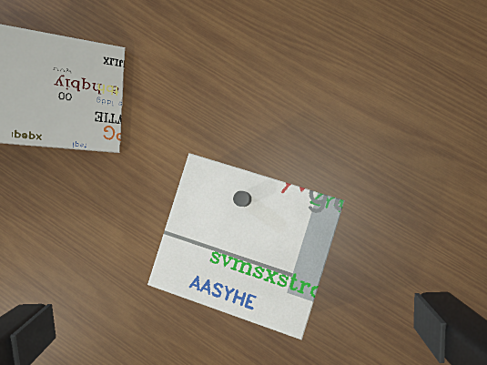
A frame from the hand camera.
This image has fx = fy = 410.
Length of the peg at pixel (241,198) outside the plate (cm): 0.9 centimetres
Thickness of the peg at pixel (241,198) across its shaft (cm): 0.7 centimetres
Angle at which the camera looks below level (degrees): 80 degrees
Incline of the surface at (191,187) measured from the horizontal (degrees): 0 degrees
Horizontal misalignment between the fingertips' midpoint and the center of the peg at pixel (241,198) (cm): 3.6 centimetres
